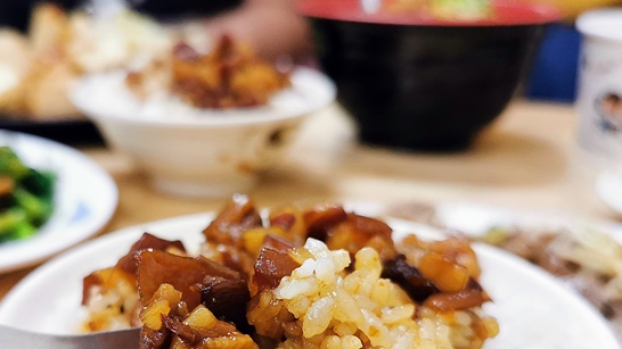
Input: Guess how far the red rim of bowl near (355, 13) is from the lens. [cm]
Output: 60.3cm
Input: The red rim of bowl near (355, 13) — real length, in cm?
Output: 17.0cm
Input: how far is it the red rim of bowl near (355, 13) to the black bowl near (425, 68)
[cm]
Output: 7.4cm
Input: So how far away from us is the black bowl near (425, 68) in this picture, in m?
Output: 0.554m
